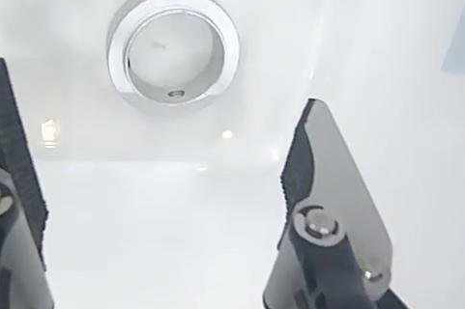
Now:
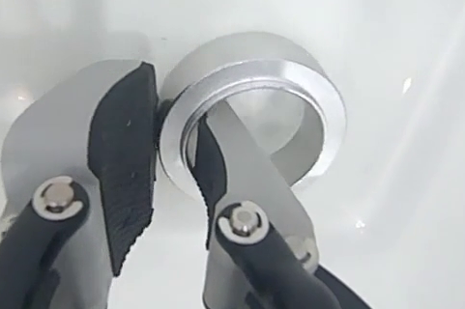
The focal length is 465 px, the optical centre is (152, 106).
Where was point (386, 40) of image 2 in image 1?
[273, 5]
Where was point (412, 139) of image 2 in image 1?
[305, 87]
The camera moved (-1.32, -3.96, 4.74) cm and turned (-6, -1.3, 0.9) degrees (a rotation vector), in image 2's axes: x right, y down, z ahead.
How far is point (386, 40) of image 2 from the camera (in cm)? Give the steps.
Match in image 1: (273, 5)
Lens distortion: small
With the camera's turn undone = (273, 5) rotated by (6, 1.3, -0.9) degrees = (286, -50)
Disparity in x = 286 − 386 = -100 px
Pixels from centre = 286 − 152 = 134 px
Depth = (focal length × move right − pixels from centre × move ahead) ÷ disparity = (465 × (-1.32) − 134 × 4.74) ÷ (-100) = (-613.8 − 635.16) ÷ (-100) = -1248.96 ÷ (-100) = 12.5 cm
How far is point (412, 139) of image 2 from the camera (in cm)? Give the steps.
Match in image 1: (305, 87)
Lens distortion: small
With the camera's turn undone = (305, 87) rotated by (6, 1.3, -0.9) degrees = (318, 35)
Disparity in y = 35 − 139 = -104 px
Pixels from centre = 35 − 106 = -71 px
Depth = (focal length × move down − pixels from centre × move ahead) ÷ disparity = (465 × (-3.96) − (-71) × 4.74) ÷ (-104) = (-1841.4 − (-336.54)) ÷ (-104) = -1504.86 ÷ (-104) = 14.5 cm
